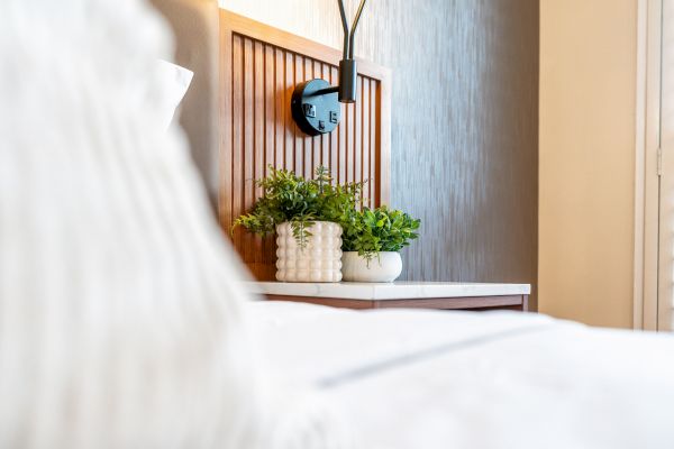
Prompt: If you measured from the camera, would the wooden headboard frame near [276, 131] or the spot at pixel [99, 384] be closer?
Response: The spot at pixel [99, 384]

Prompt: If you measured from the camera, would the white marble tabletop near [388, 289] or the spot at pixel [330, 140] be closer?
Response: The white marble tabletop near [388, 289]

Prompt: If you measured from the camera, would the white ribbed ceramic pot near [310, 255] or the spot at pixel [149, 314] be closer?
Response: The spot at pixel [149, 314]

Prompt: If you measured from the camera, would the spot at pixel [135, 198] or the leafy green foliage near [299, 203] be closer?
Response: The spot at pixel [135, 198]

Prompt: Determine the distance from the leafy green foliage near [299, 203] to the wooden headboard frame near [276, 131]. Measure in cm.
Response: About 23 centimeters

